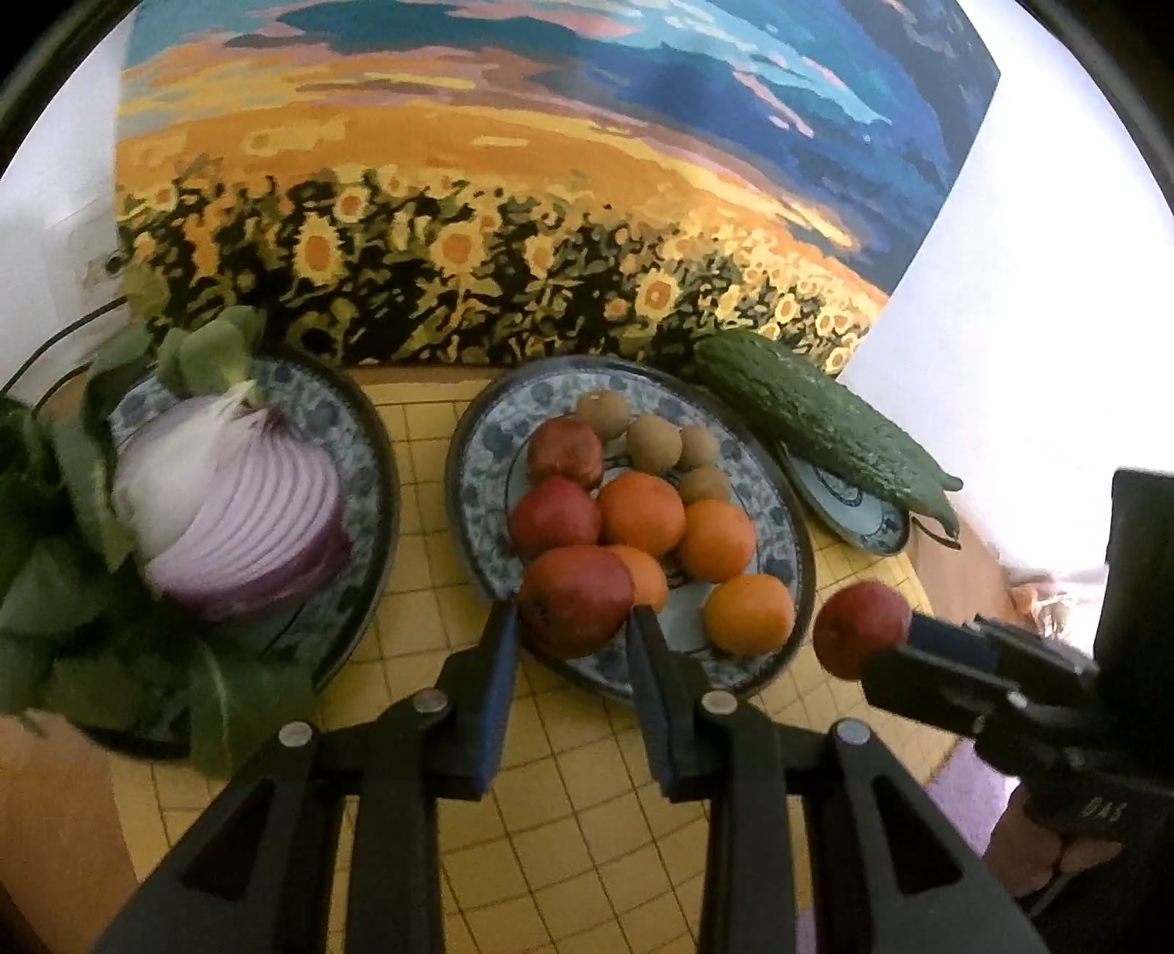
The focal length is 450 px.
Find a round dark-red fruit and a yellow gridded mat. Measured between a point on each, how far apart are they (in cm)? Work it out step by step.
Round dark-red fruit: pixel (577, 599), depth: about 11.0 cm
Yellow gridded mat: pixel (588, 867), depth: about 11.3 cm
Difference across the image: about 9.7 cm
Depth difference = 11.3 - 11.0 = 0.3 cm
Straight-line distance = sqrt(difference across the image^2 + depth difference^2) = sqrt(9.7^2 + 0.3^2) = 9.7 cm
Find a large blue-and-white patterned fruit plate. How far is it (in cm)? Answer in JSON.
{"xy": [797, 544], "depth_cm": 20.5}
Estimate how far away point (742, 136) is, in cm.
15.3
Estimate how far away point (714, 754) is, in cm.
6.7
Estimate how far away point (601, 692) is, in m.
0.13
